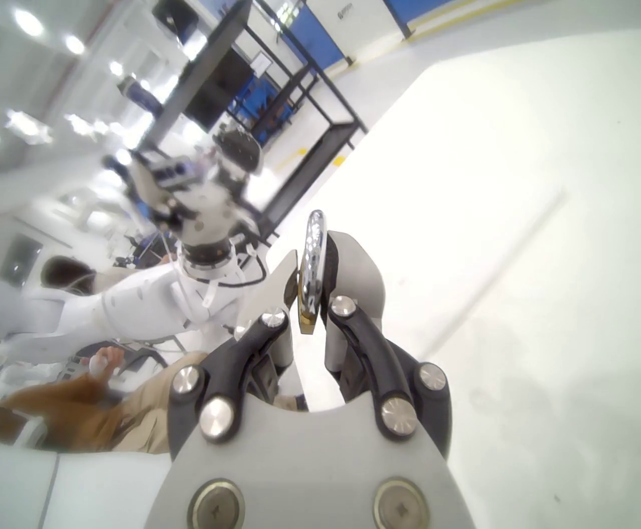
The estimated depth of the surface at (270,67) from the camera is 327.6cm.
The estimated depth of the surface at (530,98) from the camera is 28.1cm.
The estimated depth of the surface at (532,496) from the camera is 12.8cm.
